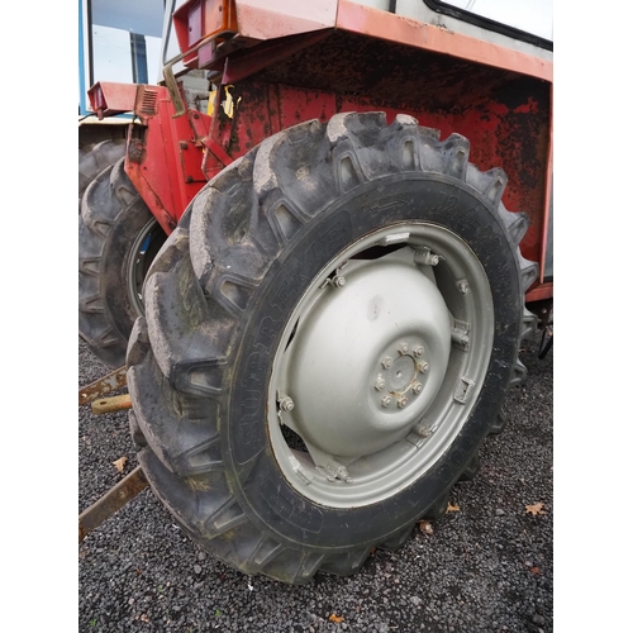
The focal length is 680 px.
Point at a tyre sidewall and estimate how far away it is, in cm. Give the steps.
Position in the image: (276, 314)
Endpoints: (276, 534), (448, 177)
Span in the image = sqrt((448 - 276)^2 + (534 - 177)^2) = 396 px
Physical span: about 114.0 cm
Depth = focal length * physical span / span in the image = 680 * 114.0 / 396 = 195.8 cm
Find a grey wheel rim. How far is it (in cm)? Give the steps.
Position in the image: (380, 365)
Endpoints: (312, 499), (448, 231)
Span in the image = sqrt((448 - 312)^2 + (499 - 231)^2) = 301 px
Physical span: about 95.7 cm
Depth = focal length * physical span / span in the image = 680 * 95.7 / 301 = 216.2 cm
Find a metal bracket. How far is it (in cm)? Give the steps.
Position in the image: (104, 386)
Endpoints: (80, 399), (127, 372)
Span in the image = sqrt((127 - 80)^2 + (399 - 372)^2) = 54 px
Physical span: about 21.8 cm
Depth = focal length * physical span / span in the image = 680 * 21.8 / 54 = 274.5 cm
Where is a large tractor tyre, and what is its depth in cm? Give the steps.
Position in the image: (329, 344)
Endpoints: (227, 561), (432, 132)
Span in the image = sqrt((432 - 227)^2 + (561 - 132)^2) = 475 px
Physical span: about 139.7 cm
Depth = focal length * physical span / span in the image = 680 * 139.7 / 475 = 200.0 cm
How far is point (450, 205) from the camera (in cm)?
206.0
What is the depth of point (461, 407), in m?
2.406
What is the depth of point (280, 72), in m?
2.103
